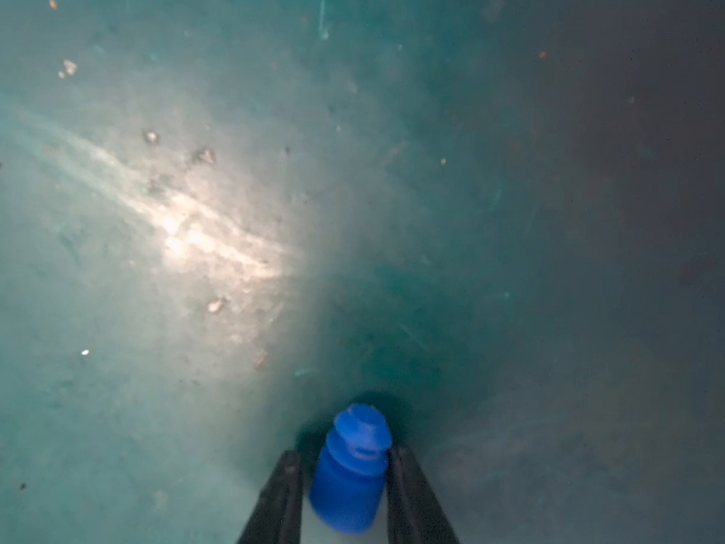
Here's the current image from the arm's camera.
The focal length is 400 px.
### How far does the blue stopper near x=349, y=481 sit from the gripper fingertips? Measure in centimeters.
1.3

